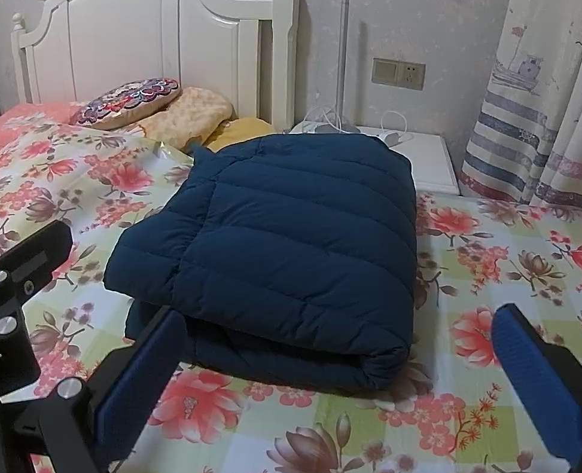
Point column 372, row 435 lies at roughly 252 millimeters from the camera.
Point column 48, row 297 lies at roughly 367 millimeters from the camera.
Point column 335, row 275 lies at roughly 265 millimeters from the camera.
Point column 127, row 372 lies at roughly 83 millimeters from the camera.
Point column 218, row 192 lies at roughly 331 millimeters from the camera.
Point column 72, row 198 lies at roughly 499 millimeters from the camera.
